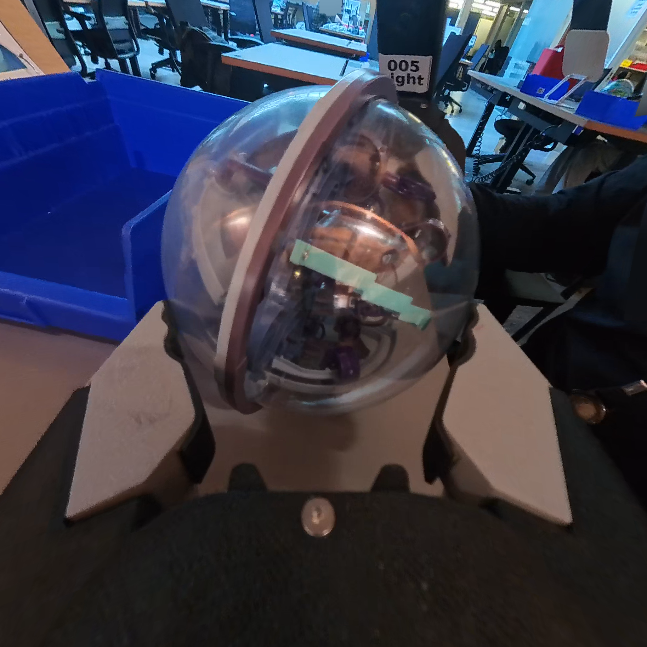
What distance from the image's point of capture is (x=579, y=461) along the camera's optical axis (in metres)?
0.063

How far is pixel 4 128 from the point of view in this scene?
9.46 inches

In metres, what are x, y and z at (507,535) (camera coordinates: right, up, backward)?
(0.031, -0.036, -0.050)

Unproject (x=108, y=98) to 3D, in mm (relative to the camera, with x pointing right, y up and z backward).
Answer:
(-254, 266, -328)

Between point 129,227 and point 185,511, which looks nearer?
point 185,511

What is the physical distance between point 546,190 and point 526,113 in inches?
28.83

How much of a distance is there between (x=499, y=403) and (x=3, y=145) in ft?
1.328

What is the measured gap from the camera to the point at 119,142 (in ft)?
1.165

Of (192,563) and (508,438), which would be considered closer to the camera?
(192,563)

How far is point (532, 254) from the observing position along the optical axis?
38.7 centimetres

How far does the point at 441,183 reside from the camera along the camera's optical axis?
0.103m

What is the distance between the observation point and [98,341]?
20.4 cm

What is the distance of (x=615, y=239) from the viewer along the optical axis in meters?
0.310

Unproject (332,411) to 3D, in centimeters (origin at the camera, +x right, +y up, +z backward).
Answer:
(0.4, -3.5, -11.4)

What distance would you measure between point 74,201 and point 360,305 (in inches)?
15.03

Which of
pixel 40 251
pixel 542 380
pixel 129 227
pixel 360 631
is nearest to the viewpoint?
pixel 360 631

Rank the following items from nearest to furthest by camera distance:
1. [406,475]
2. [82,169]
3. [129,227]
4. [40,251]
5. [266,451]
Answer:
[406,475] < [129,227] < [266,451] < [40,251] < [82,169]

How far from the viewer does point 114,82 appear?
31.7 centimetres

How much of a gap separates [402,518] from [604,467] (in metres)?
0.048

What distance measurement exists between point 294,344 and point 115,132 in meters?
0.431

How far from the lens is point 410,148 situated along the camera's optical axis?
10.0 centimetres
